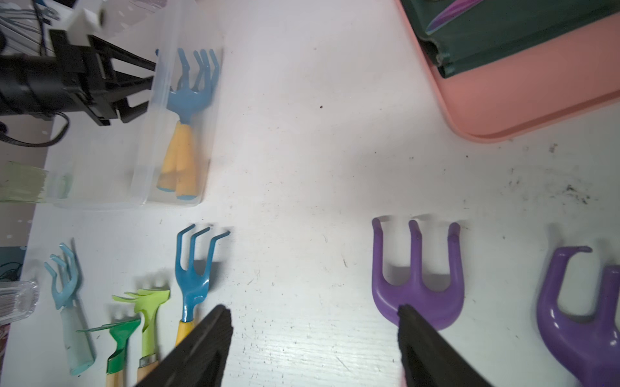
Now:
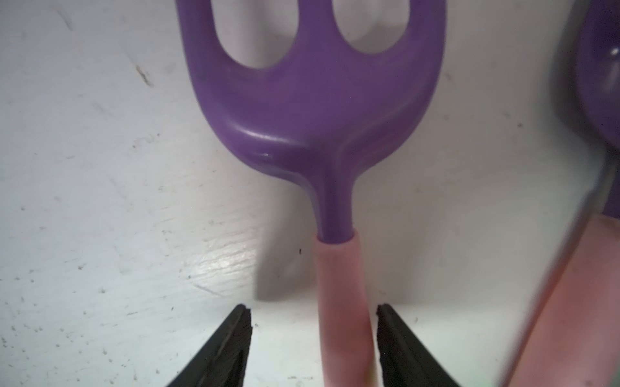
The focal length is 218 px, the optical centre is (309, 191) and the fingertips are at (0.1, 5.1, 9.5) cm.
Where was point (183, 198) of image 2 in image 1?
[345, 313]
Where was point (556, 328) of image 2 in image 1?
out of view
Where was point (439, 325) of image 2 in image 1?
out of view
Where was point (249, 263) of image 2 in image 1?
[366, 357]
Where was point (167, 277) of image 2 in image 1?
[326, 348]
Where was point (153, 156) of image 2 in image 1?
[338, 292]
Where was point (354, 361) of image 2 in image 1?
out of view
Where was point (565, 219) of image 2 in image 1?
out of view
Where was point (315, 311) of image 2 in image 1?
out of view
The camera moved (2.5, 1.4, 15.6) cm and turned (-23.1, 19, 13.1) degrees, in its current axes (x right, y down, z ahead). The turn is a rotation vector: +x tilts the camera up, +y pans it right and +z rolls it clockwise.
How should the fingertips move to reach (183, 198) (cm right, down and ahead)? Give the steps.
Same point in image 1: (345, 313)
Lens distortion: small
With the camera's turn undone = (345, 313) rotated by (23.1, -19, -13.1) degrees = (286, 212)
Shift in x = 286 - 183 = 103 px
Pixels from centre = 286 - 309 = -23 px
Depth = (focal length · move right - pixels from centre · move ahead) / shift = (218 · 2.5 - (-23) · 15.6) / 103 = (545 - (-358.8)) / 103 = 903.8 / 103 = 8.8 cm
Right of the camera = (x - centre x) · depth / focal length = (183 - 309) · 8.8 / 218 = -5.1 cm
Down from the camera = (y - centre y) · depth / focal length = (198 - 191) · 8.8 / 218 = 0.3 cm
Offset = (right, down, depth) - fingertips = (-5.1, 0.3, 8.8) - (0.1, 5.1, 9.5) = (-5.2, -4.8, -0.7) cm
Would closing now pinch that exact spot? no
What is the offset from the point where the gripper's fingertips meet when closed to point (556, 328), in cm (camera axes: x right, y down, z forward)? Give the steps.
Same point in image 1: out of view, so can't triangulate
Depth ≈ 9.9 cm
Right of the camera ≈ 11.3 cm
Down from the camera ≈ 5.8 cm
Offset = (right, down, depth) - fingertips = (11.3, 5.8, 9.9) - (0.1, 5.1, 9.5) = (11.2, 0.7, 0.4) cm
Would closing now pinch that exact spot? no
